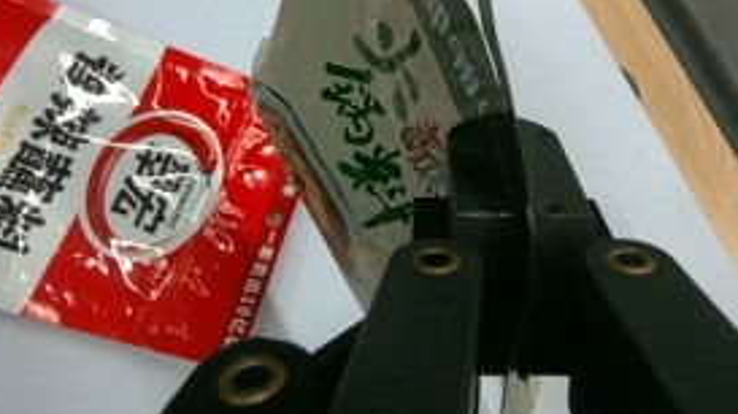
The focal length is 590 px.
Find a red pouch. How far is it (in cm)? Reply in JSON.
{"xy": [85, 190], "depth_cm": 29.8}
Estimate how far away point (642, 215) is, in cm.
43.5
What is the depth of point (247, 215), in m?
0.320
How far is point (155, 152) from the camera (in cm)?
31.7
